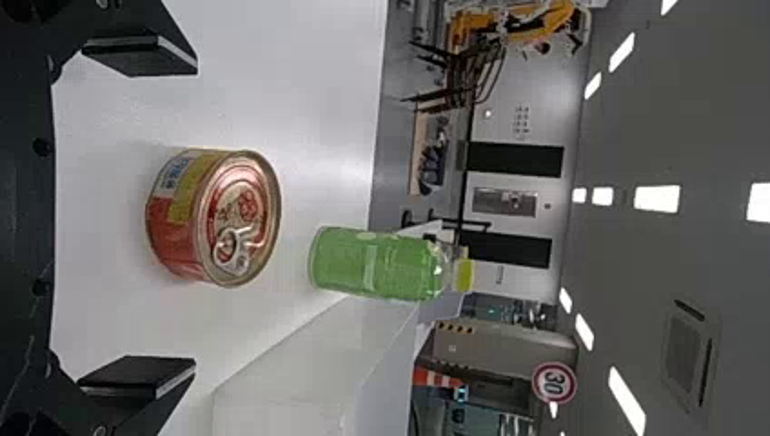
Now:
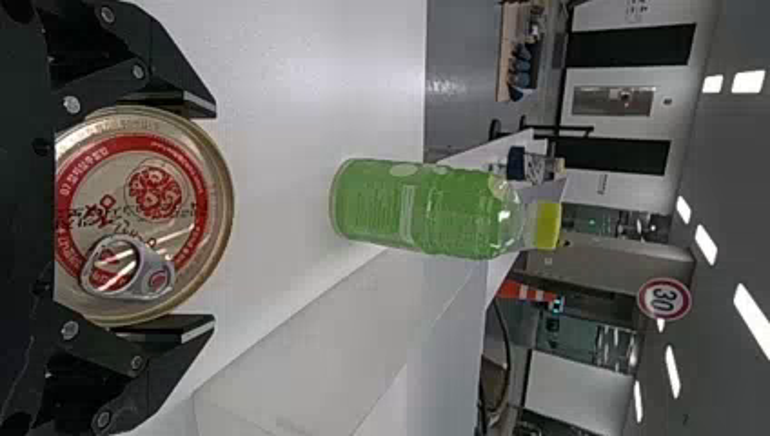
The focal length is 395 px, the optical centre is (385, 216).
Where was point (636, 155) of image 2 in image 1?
[526, 250]
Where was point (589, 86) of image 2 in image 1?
[486, 187]
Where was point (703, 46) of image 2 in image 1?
[571, 164]
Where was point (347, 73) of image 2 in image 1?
[327, 164]
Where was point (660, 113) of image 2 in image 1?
[542, 215]
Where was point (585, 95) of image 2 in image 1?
[483, 195]
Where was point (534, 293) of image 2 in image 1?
[441, 379]
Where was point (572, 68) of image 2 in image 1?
[472, 171]
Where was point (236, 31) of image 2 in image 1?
[274, 133]
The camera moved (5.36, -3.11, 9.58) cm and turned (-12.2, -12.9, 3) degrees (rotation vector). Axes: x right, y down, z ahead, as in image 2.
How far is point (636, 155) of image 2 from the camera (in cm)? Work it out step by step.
Match in image 1: (526, 250)
Lens distortion: small
Corrected for the turn = (526, 250) rotated by (12.2, 12.9, -3) degrees = (638, 153)
Disparity in x = 638 - 636 = 2 px, too small to triangulate
Estimated depth ~ 923.1 cm
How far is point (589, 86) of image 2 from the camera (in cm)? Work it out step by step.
Match in image 1: (486, 187)
Lens distortion: small
Corrected for the turn = (486, 187) rotated by (12.2, 12.9, -3) degrees = (591, 84)
Disparity in x = 591 - 589 = 2 px, too small to triangulate
Estimated depth ~ 936.6 cm
